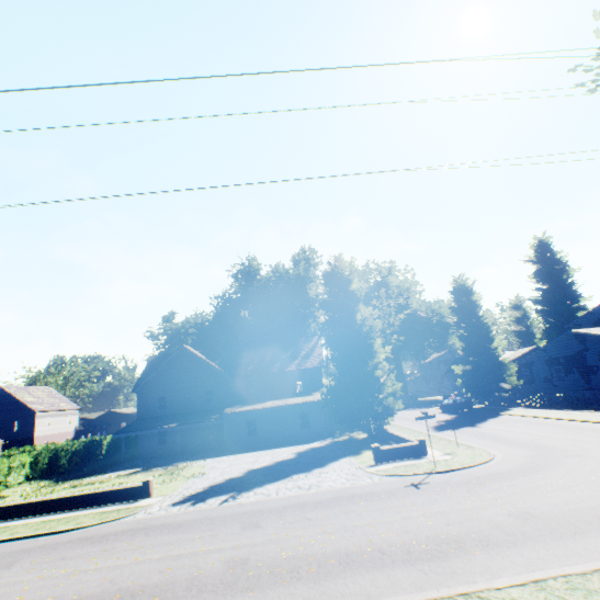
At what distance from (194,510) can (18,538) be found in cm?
703

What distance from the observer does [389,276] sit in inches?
2924

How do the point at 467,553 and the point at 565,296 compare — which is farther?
the point at 565,296

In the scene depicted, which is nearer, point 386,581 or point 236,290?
point 386,581

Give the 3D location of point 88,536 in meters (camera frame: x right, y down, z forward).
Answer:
(-7.93, 8.94, 13.43)

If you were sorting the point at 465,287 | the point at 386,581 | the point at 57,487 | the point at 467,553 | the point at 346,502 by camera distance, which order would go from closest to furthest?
the point at 386,581, the point at 467,553, the point at 346,502, the point at 57,487, the point at 465,287

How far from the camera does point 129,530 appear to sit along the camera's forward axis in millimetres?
13478

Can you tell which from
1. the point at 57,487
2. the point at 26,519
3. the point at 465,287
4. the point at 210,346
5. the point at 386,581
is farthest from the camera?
the point at 210,346

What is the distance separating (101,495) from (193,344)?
3977 cm

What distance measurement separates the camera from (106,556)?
36.6 ft

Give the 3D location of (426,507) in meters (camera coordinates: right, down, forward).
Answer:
(4.14, 6.82, 11.32)

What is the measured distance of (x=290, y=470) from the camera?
802 inches

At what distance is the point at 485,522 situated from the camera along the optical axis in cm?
955

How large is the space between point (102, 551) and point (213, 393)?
2727cm

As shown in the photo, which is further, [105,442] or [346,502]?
[105,442]

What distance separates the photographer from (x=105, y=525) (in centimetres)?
1451

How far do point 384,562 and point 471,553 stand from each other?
203 centimetres

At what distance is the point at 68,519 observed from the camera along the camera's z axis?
52.8ft

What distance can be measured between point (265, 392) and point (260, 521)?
26.7 m

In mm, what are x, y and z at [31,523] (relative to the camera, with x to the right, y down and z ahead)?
(-12145, 10190, 16288)

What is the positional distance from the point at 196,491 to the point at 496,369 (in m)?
34.4

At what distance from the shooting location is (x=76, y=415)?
61419 mm

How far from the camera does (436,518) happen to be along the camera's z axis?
1033 cm
